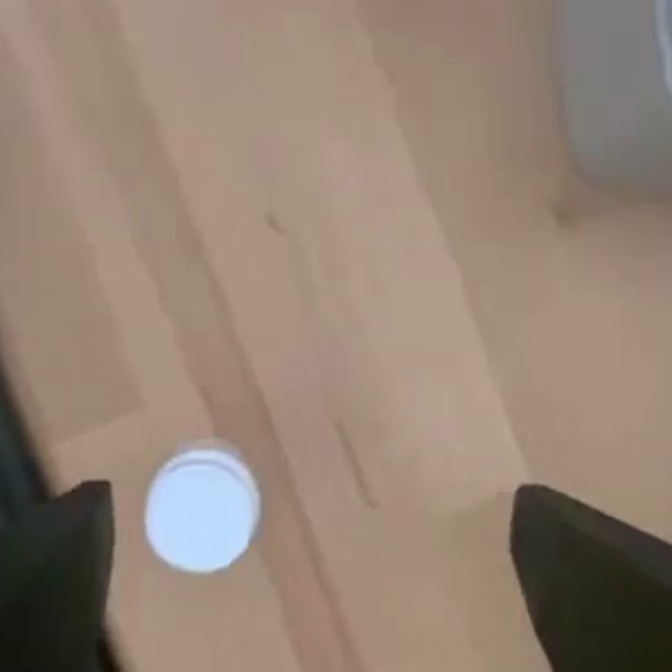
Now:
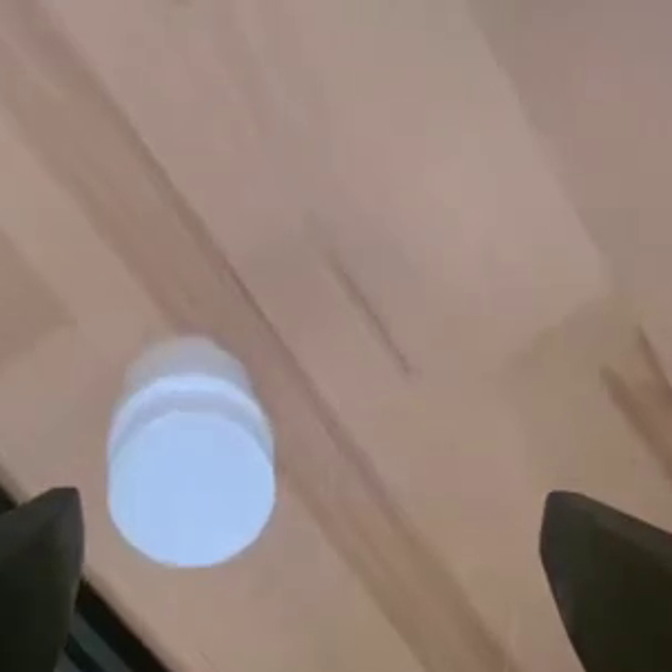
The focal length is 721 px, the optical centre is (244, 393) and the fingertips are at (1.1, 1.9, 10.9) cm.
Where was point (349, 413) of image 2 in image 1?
[319, 524]
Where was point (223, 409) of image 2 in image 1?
[232, 469]
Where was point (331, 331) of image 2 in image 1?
[321, 460]
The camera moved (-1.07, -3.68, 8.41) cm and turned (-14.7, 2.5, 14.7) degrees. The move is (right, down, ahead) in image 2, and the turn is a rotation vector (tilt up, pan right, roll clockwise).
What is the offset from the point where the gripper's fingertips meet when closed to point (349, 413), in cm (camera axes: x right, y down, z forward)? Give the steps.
In image 1: (319, 524)
Lens distortion: small
Corrected for the turn = (319, 524) rotated by (14.7, -2.5, -14.7) degrees = (294, 320)
Shift in y = 320 - 413 = -93 px
Pixels from centre = 320 - 393 = -73 px
Depth = (focal length · move down - pixels from centre · move ahead) / shift = (721 · (-3.68) - (-73) · 8.41) / (-93) = (-2653.28 - (-613.93)) / (-93) = -2039.35 / (-93) = 21.9 cm
Right of the camera = (x - centre x) · depth / focal length = (349 - 244) · 21.9 / 721 = 3.2 cm
Down from the camera = (y - centre y) · depth / focal length = (413 - 393) · 21.9 / 721 = 0.6 cm
From the fingertips = (right, down, depth) - fingertips = (3.2, 0.6, 21.9) - (1.1, 1.9, 10.9) = (2.1, -1.3, 11.0) cm
If I closed now, would that point be between the fingertips? no
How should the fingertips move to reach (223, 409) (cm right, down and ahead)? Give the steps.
In image 1: (232, 469)
Lens distortion: small
Corrected for the turn = (232, 469) rotated by (14.7, -2.5, -14.7) degrees = (197, 290)
Shift in y = 290 - 409 = -119 px
Pixels from centre = 290 - 393 = -103 px
Depth = (focal length · move down - pixels from centre · move ahead) / shift = (721 · (-3.68) - (-103) · 8.41) / (-119) = (-2653.28 - (-866.23)) / (-119) = -1787.05 / (-119) = 15.0 cm
Right of the camera = (x - centre x) · depth / focal length = (223 - 244) · 15.0 / 721 = -0.4 cm
Down from the camera = (y - centre y) · depth / focal length = (409 - 393) · 15.0 / 721 = 0.3 cm
From the fingertips = (right, down, depth) - fingertips = (-0.4, 0.3, 15.0) - (1.1, 1.9, 10.9) = (-1.5, -1.6, 4.1) cm
If I closed now, would that point be between the fingertips? no
